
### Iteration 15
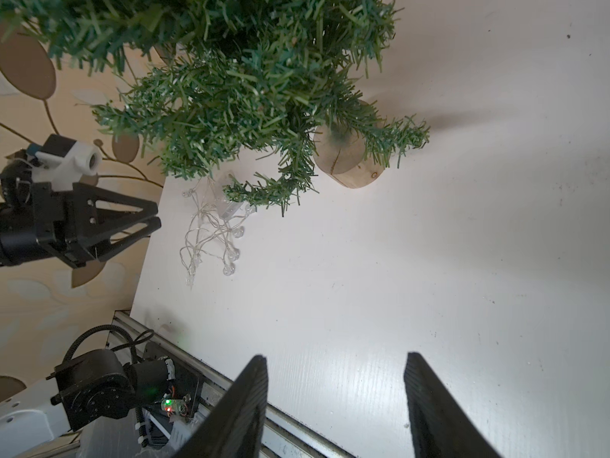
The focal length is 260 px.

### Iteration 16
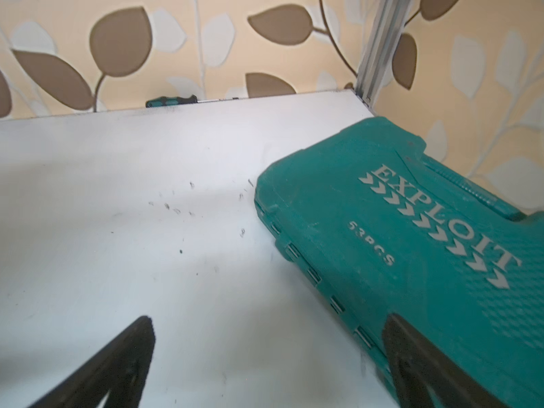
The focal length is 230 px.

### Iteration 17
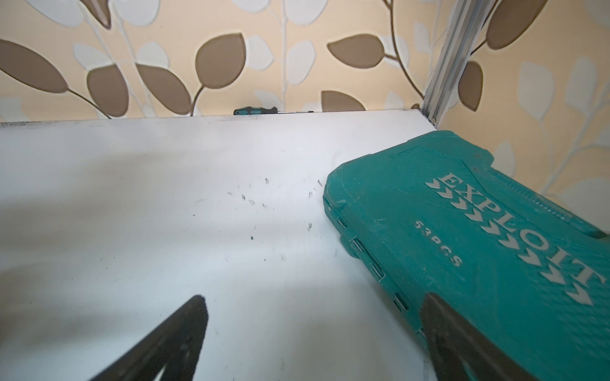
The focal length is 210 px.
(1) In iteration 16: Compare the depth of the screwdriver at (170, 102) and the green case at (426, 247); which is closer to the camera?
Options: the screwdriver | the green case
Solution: the green case
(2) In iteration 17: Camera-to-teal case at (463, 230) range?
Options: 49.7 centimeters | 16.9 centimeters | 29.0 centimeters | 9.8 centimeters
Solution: 16.9 centimeters
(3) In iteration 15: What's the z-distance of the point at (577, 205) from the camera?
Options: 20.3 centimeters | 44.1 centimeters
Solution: 20.3 centimeters
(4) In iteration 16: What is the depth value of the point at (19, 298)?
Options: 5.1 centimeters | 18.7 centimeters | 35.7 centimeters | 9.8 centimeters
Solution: 18.7 centimeters
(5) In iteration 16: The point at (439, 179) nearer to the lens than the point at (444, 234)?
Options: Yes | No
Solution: No
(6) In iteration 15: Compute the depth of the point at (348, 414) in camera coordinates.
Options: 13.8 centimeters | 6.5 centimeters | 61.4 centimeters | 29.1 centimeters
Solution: 29.1 centimeters
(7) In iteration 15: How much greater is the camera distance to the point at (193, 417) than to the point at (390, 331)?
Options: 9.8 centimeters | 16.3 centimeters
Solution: 16.3 centimeters
